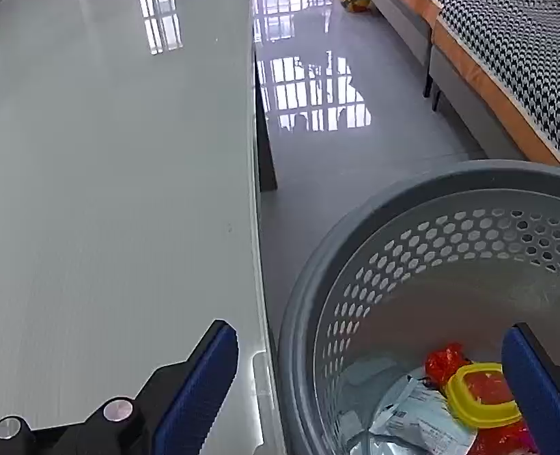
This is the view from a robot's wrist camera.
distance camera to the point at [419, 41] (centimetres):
134.8
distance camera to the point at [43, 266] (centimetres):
21.6
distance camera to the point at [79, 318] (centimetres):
19.2
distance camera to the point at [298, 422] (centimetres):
16.8
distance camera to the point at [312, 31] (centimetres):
194.7
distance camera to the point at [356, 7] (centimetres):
202.2
